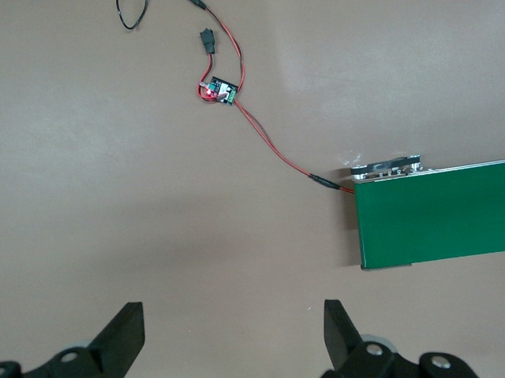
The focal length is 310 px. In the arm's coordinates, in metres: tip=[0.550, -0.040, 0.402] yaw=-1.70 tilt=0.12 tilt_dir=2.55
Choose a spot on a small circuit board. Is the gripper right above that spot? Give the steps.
Small circuit board: pixel (222, 90)
Where the gripper would land: (260, 183)
Offset right in the image: about -0.064 m
Offset up in the image: about 0.167 m
Image right, in the arm's axes = (cos(yaw), sin(yaw)) = (cos(-1.70), sin(-1.70)) = (-0.129, -0.992)
Image up, in the arm's axes = (-sin(yaw), cos(yaw)) = (0.992, -0.129)
Move = offset right * image right + offset up * image up = -0.064 * (-0.129, -0.992) + 0.167 * (0.992, -0.129) = (0.174, 0.042) m
Goal = tip + move = (0.550, -0.040) + (0.174, 0.042) = (0.724, 0.002) m
Length of the move = sqrt(0.174^2 + 0.042^2) = 0.179 m
Lined up (within 0.02 m)? 0.179 >= 0.02, so no
